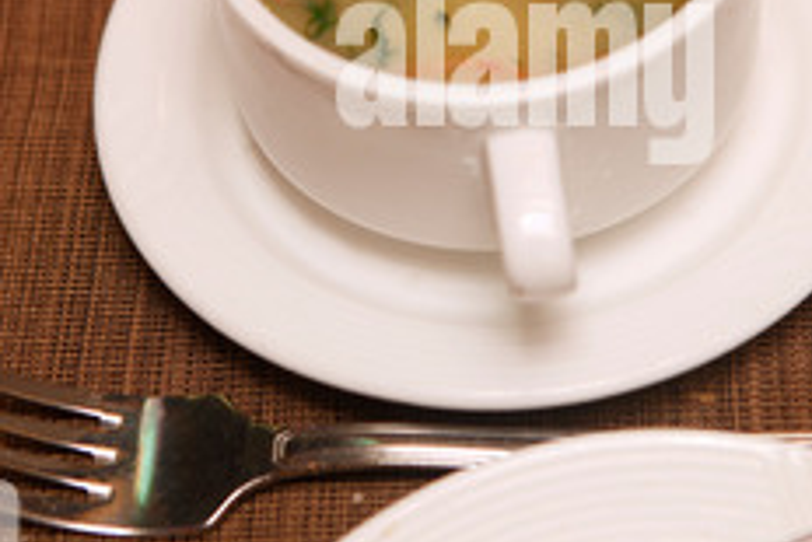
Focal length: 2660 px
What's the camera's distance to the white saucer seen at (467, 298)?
I'd estimate 50.3 cm.
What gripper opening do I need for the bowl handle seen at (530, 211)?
I'd put it at 1.2 cm.
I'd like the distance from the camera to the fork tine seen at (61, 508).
About 49.0 cm.
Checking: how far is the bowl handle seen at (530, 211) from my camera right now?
Roughly 46.5 cm from the viewpoint.
